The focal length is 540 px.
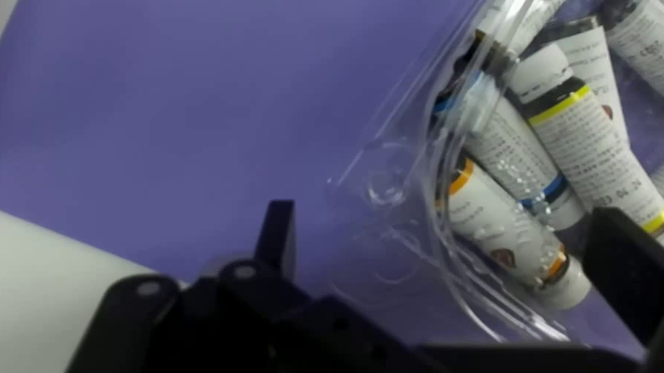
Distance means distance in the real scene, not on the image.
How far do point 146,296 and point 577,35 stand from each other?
182 millimetres

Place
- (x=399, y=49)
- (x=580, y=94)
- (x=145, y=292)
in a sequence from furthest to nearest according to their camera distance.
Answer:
(x=399, y=49) > (x=580, y=94) > (x=145, y=292)

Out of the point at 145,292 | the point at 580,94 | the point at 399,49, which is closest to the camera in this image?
the point at 145,292

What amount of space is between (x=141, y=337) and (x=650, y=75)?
0.220 m

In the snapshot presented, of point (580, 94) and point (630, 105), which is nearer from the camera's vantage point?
point (580, 94)

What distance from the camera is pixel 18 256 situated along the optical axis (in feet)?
0.656

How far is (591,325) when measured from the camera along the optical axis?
245 millimetres

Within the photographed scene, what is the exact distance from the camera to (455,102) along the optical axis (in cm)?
20.2

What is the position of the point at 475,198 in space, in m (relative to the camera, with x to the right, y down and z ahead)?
(0.056, 0.004, 0.209)

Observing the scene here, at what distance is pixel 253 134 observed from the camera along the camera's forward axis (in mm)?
209

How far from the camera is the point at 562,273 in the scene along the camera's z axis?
221mm

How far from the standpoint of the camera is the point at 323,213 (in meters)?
0.219

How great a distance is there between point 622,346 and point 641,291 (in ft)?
0.467

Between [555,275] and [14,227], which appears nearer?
[14,227]

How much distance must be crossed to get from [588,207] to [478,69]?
2.67 inches

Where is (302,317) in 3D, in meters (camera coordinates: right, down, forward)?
(-0.005, 0.023, 0.094)

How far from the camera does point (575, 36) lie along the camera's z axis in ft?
0.674

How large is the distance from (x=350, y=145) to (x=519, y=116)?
6.6 centimetres

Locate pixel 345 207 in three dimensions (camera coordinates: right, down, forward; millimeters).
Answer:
(6, 8, 220)

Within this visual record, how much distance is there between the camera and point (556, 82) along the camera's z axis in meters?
0.195

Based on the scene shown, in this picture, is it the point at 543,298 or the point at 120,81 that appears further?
the point at 543,298

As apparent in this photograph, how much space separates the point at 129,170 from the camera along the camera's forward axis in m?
0.203

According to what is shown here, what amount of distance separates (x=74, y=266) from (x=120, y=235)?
20mm
